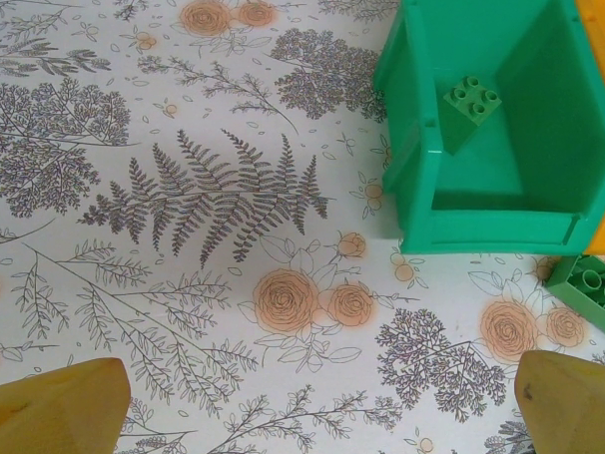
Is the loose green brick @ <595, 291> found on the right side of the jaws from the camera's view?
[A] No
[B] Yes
[B]

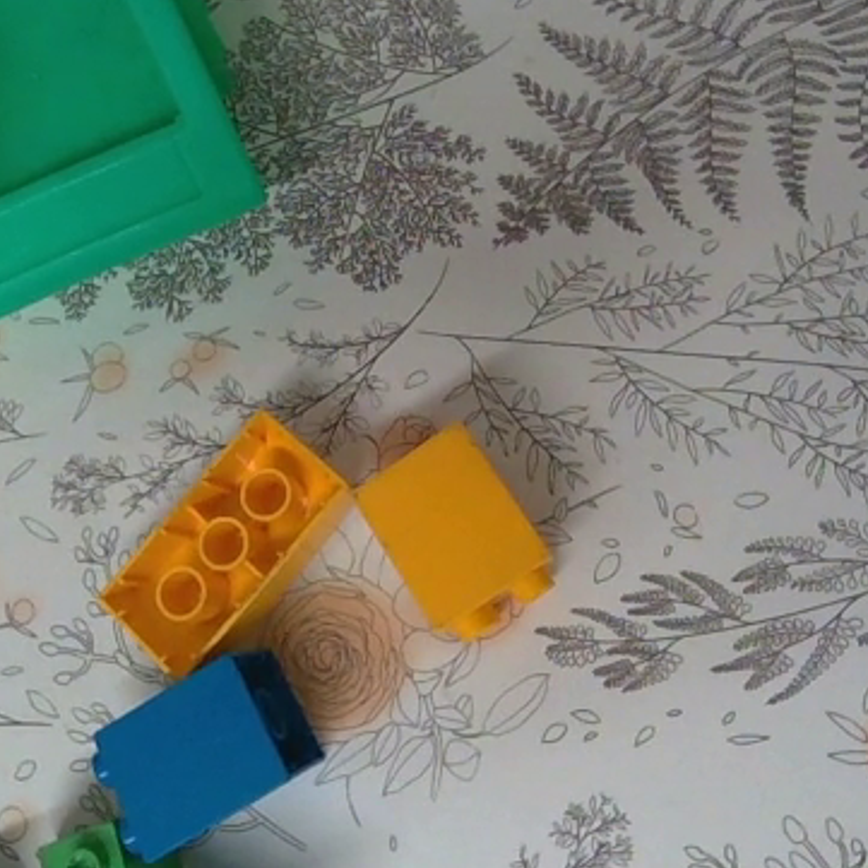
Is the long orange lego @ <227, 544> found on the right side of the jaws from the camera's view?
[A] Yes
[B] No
[B]

